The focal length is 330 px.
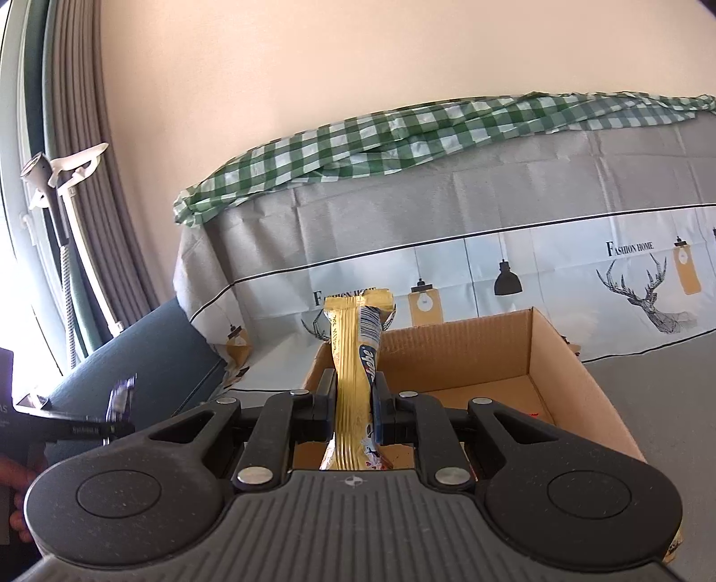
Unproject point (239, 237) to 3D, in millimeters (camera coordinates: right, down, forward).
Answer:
(-251, -137, 693)

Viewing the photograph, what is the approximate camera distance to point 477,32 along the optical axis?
23.28 inches

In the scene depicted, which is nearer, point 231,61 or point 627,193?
point 627,193

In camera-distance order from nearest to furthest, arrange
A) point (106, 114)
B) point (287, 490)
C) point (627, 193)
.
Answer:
1. point (287, 490)
2. point (627, 193)
3. point (106, 114)

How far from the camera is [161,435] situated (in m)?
0.069

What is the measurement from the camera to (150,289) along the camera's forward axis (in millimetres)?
1039

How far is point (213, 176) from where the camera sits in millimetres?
690

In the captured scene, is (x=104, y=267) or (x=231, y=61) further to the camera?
(x=104, y=267)

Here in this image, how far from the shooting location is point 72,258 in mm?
680

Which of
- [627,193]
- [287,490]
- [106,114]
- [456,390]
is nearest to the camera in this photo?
[287,490]

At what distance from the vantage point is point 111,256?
874 millimetres

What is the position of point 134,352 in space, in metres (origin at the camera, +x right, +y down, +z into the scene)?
(-0.383, 0.090, 0.488)

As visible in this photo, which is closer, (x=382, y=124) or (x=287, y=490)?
(x=287, y=490)

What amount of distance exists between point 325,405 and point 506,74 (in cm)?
85.4

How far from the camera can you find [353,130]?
0.634m

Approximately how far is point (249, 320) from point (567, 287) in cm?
66.9

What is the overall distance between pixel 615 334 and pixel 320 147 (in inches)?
26.62

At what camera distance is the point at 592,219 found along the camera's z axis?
21.21 inches

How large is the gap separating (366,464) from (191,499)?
0.070 m

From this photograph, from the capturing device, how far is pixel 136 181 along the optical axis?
0.912m

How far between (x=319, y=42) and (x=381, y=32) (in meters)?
0.167

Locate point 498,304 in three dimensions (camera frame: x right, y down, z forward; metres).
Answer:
(0.276, 0.008, 0.600)

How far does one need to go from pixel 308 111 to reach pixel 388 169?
13.05 inches
